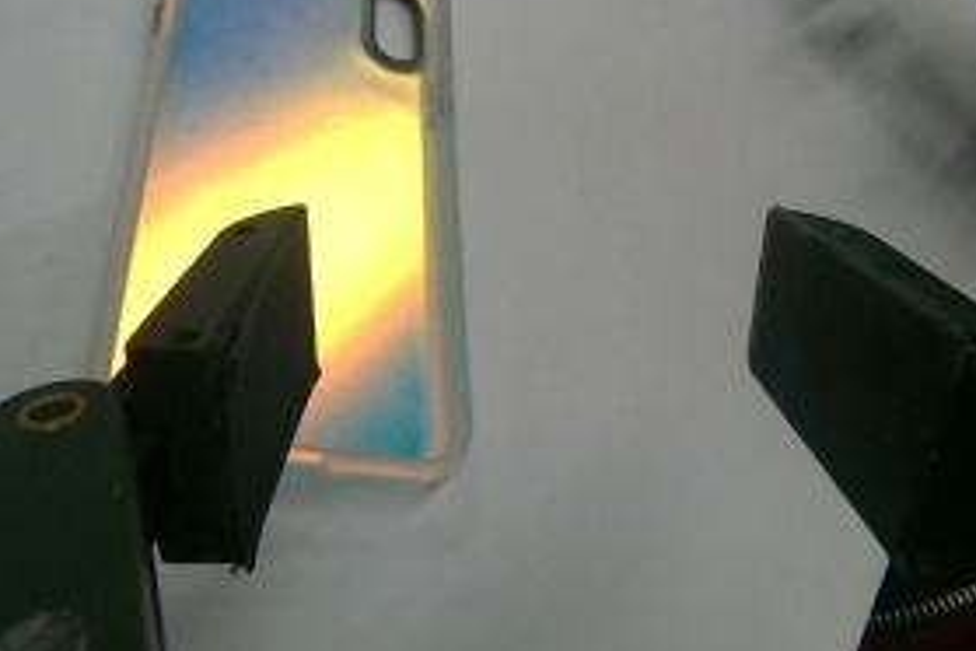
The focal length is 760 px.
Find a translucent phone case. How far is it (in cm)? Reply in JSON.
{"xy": [302, 92], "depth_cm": 19.2}
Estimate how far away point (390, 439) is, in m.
0.160
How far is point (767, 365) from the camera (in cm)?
10.5
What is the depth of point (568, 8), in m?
0.266
